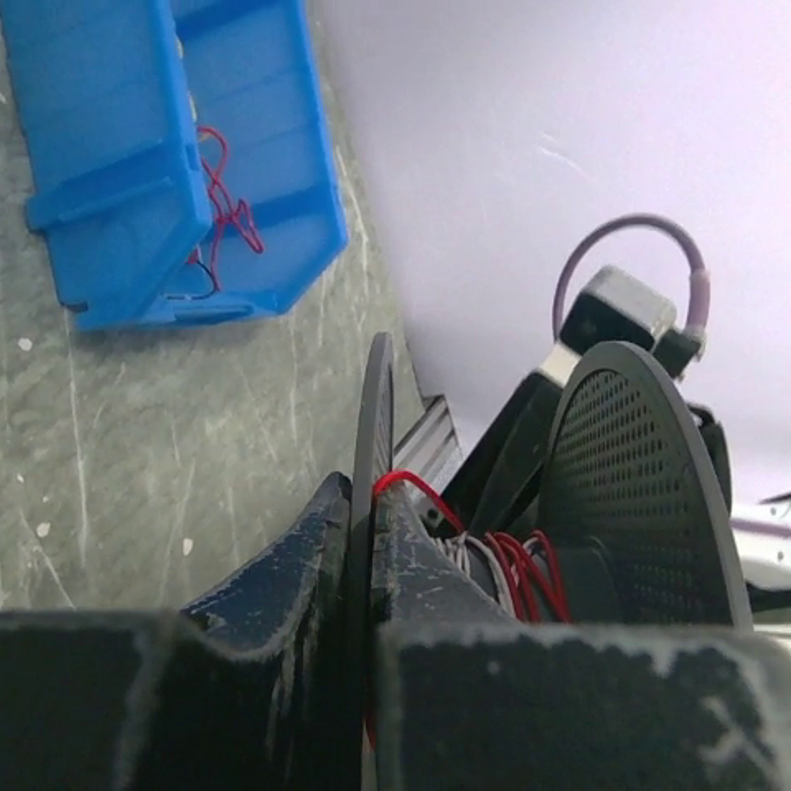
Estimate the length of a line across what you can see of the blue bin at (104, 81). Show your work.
Real size ≈ 17.4 cm
Edges: (34, 171), (326, 133)
Size in pixels = sqrt((326 - 34)^2 + (171 - 133)^2) = 294 px
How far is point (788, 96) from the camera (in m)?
0.665
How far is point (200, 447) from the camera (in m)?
0.475
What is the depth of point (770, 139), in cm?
68.2
